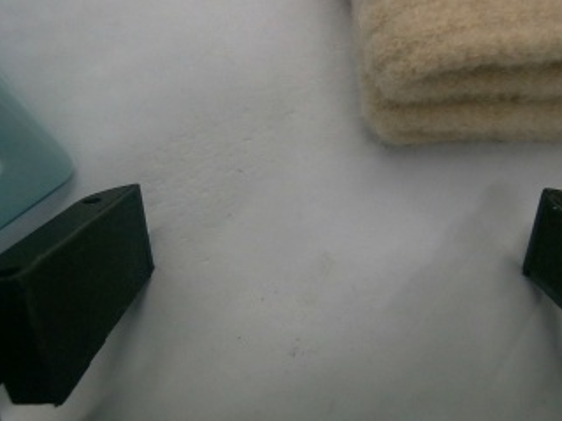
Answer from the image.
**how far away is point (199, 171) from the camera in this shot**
10.9 centimetres.

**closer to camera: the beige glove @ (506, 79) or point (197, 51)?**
The beige glove @ (506, 79).

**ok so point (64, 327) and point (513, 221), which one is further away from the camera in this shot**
Point (513, 221).

